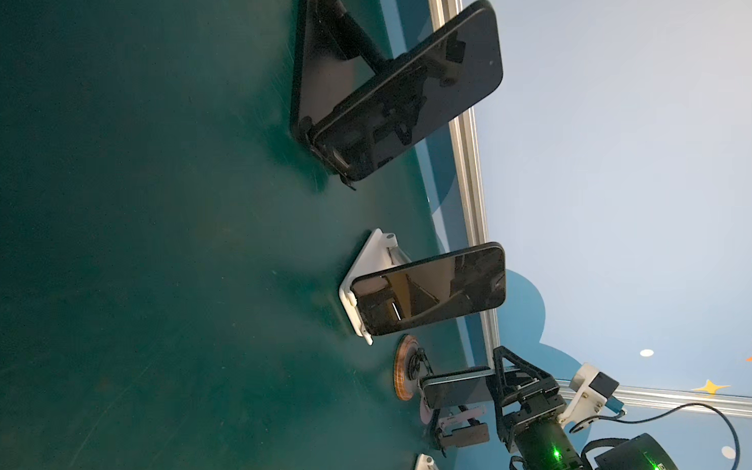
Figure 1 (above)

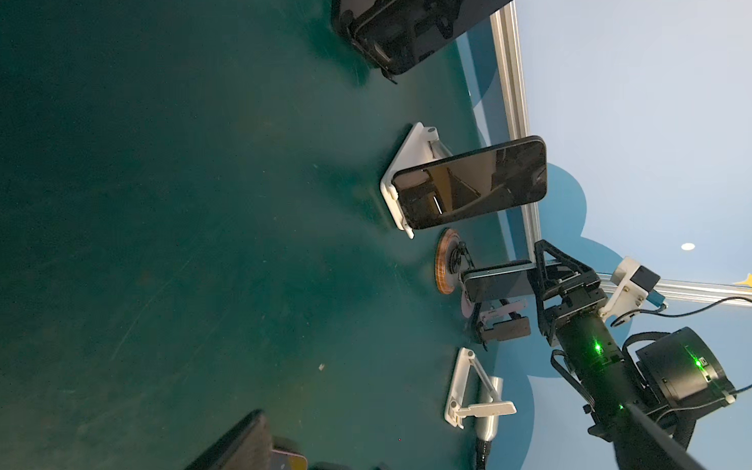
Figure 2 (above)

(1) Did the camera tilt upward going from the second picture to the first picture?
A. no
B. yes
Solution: B
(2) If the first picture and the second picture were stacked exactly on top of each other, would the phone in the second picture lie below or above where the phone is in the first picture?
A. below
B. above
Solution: B
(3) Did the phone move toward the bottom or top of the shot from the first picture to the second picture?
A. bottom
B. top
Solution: B
